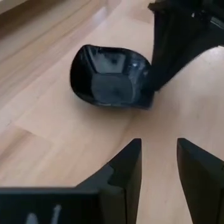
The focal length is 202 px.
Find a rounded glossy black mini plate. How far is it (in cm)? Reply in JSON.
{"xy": [108, 76], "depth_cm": 19.4}
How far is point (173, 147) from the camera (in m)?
0.192
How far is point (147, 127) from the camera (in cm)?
20.2
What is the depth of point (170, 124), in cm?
20.9
